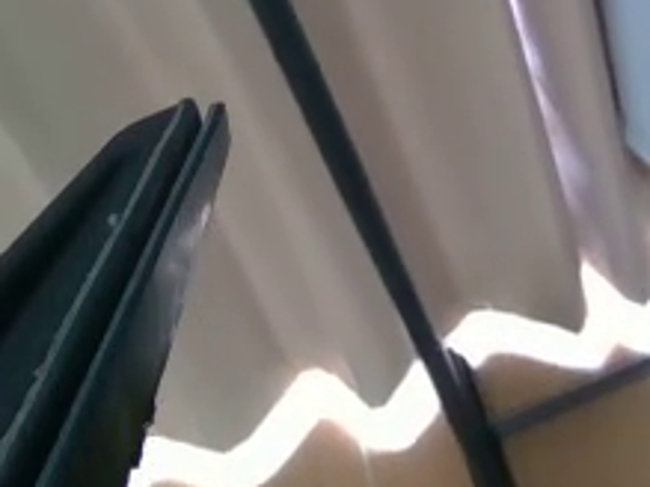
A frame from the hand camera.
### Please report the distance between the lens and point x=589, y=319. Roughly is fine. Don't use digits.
one hundred three centimetres

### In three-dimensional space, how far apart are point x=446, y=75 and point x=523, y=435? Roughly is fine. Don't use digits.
forty-one centimetres

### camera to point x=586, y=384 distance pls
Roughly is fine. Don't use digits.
one hundred two centimetres

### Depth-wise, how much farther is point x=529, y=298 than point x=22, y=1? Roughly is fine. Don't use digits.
twenty-six centimetres

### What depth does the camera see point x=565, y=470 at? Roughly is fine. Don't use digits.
ninety-eight centimetres

